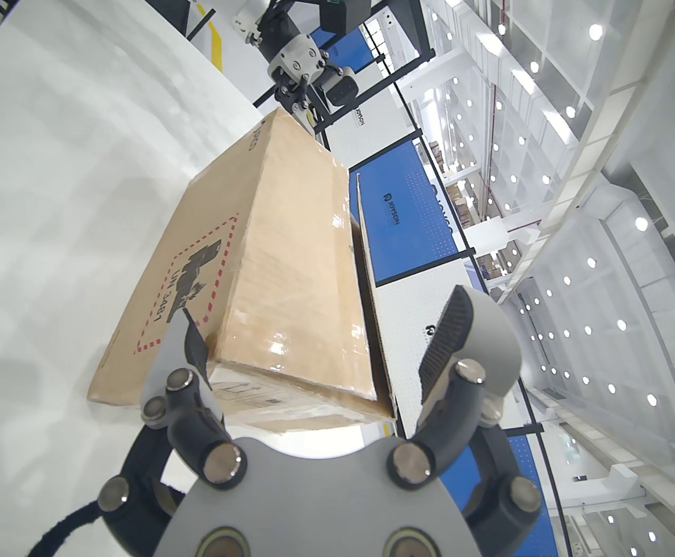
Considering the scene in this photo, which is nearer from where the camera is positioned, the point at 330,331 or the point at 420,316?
the point at 330,331

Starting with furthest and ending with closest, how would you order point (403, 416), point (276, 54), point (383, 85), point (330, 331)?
point (403, 416)
point (383, 85)
point (276, 54)
point (330, 331)

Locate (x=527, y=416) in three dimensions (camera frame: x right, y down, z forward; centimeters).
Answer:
(152.2, 100.8, 186.4)

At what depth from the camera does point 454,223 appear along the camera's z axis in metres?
2.395

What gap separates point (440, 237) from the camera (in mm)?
2429

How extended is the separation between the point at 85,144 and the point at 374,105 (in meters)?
3.326

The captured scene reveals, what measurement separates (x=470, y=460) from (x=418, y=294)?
4.543 ft

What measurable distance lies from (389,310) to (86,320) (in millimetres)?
2486

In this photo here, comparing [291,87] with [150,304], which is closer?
[150,304]

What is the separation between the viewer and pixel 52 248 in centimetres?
20.8

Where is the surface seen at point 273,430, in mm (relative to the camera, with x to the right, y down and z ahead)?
(-71, 194, 338)

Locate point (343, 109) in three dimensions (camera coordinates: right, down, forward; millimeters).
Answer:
(53, -571, 814)

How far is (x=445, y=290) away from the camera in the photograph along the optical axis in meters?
2.332

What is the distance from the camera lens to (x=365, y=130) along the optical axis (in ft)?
9.451

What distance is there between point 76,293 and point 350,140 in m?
3.278

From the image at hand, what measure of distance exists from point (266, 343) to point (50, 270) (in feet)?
0.670

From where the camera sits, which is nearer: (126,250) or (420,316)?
(126,250)

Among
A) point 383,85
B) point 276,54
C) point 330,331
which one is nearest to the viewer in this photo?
point 330,331

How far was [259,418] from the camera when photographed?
0.872 ft

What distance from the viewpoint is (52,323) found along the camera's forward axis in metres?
0.197

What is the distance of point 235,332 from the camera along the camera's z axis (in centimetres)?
14.9

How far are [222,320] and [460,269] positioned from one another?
8.212ft

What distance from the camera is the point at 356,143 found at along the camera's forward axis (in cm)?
293.7
